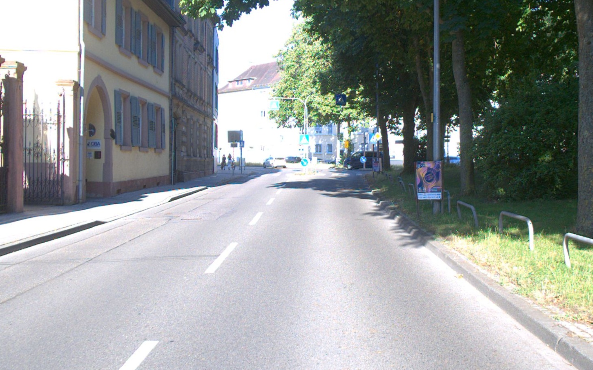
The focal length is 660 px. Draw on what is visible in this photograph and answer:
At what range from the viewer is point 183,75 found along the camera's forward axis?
3725 centimetres

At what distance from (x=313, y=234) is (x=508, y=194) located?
6.87 meters

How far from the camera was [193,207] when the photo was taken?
19277 mm

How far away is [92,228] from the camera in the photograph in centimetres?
1461

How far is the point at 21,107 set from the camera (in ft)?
53.4

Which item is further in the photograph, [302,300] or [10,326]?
[302,300]

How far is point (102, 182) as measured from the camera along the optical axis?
23.9m

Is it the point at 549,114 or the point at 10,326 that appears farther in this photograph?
the point at 549,114

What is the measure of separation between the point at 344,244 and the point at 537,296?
16.1ft

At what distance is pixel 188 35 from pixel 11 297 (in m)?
33.5

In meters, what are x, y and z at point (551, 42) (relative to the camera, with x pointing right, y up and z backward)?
(10.89, 5.80, -27.48)

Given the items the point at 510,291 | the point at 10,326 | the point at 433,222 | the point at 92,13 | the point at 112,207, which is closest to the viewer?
the point at 10,326

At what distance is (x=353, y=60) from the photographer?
40.9 m

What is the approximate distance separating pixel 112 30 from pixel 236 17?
17.4 ft

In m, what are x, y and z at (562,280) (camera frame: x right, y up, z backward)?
(2.82, -0.97, -6.90)

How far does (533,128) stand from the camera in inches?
641

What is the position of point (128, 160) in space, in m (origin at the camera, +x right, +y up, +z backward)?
(-6.53, 0.94, -26.13)

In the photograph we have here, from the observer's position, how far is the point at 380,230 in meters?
13.5

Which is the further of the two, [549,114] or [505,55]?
[505,55]

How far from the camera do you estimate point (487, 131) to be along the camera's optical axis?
56.8 ft

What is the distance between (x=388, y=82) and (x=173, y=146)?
14.9m

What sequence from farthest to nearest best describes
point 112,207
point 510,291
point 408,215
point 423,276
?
point 112,207 > point 408,215 > point 423,276 > point 510,291

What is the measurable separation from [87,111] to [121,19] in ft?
17.1
